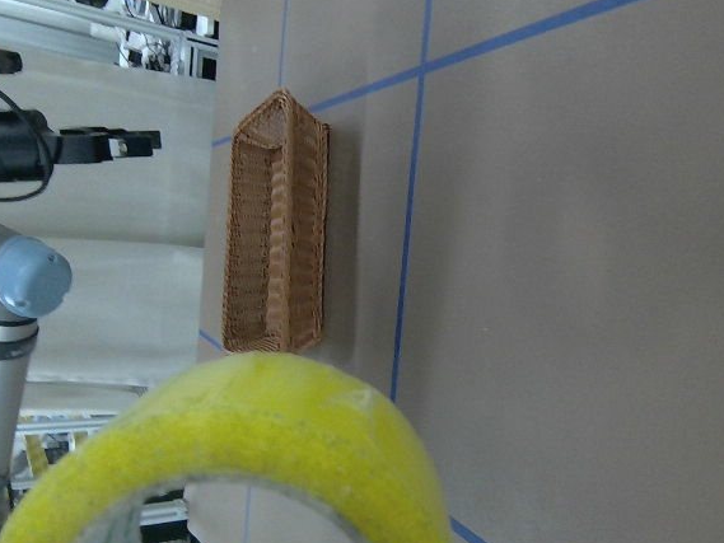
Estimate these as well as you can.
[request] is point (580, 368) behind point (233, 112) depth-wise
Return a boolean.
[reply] false
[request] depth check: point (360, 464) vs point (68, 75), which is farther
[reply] point (68, 75)
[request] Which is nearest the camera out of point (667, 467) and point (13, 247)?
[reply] point (667, 467)
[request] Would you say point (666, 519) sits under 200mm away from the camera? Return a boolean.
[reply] false
